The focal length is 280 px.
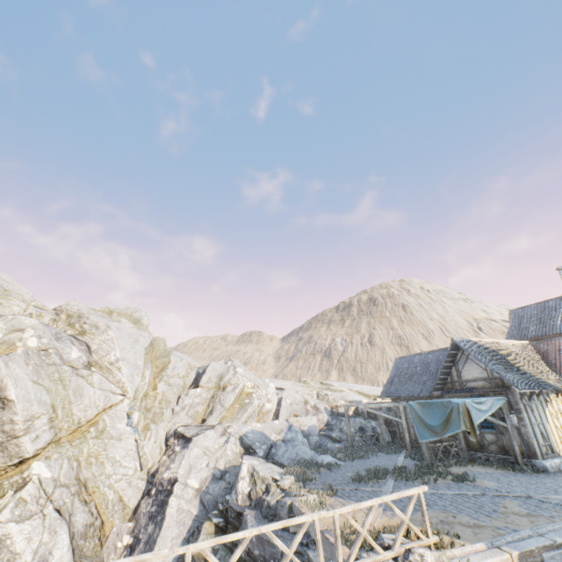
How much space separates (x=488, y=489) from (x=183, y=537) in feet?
44.3

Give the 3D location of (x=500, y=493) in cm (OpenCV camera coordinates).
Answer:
(799, 774, 1021)

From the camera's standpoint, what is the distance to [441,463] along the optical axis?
1467cm

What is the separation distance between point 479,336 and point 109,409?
3480 inches

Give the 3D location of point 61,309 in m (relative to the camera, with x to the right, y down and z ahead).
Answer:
(-16.84, 2.19, 21.52)

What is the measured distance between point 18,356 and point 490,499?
72.7 ft

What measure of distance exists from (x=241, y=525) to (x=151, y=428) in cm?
899

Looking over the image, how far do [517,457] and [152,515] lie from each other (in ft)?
59.0

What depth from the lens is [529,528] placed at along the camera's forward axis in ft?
24.5

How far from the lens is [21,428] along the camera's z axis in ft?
43.4

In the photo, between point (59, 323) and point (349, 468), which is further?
point (59, 323)

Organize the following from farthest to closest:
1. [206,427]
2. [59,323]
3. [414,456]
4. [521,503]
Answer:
[59,323] > [206,427] > [414,456] > [521,503]

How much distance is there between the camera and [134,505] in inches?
591

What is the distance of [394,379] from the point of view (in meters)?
22.3

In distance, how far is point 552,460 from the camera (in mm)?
12844

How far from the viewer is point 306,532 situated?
993 centimetres

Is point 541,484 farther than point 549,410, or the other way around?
point 549,410

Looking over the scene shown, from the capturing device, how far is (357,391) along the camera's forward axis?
124 ft

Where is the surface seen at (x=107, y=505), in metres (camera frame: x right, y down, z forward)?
(-8.82, 11.42, 14.30)

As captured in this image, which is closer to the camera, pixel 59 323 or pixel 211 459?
pixel 211 459

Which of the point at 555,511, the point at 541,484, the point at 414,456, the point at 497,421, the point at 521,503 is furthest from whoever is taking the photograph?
the point at 414,456

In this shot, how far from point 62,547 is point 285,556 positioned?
42.6 feet

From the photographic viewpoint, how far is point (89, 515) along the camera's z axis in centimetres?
1341
